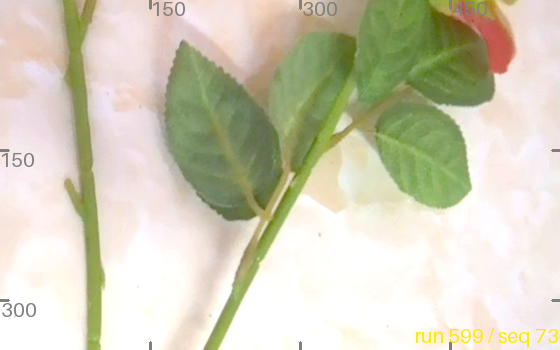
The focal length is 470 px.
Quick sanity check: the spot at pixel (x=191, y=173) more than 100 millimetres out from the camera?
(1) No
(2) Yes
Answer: (2) Yes
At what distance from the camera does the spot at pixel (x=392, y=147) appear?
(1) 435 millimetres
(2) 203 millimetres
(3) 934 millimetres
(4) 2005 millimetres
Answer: (2) 203 millimetres
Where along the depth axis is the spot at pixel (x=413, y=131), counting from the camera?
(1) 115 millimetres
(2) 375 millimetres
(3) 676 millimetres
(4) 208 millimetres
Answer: (4) 208 millimetres
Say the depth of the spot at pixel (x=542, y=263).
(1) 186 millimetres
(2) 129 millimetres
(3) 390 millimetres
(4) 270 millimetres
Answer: (4) 270 millimetres
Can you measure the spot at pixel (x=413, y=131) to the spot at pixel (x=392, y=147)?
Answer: 11 millimetres
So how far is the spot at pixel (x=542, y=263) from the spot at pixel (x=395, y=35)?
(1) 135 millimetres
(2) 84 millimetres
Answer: (1) 135 millimetres
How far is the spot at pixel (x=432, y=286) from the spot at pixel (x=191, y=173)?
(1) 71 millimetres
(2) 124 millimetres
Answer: (2) 124 millimetres
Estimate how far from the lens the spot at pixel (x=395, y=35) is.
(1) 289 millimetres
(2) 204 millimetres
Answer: (2) 204 millimetres
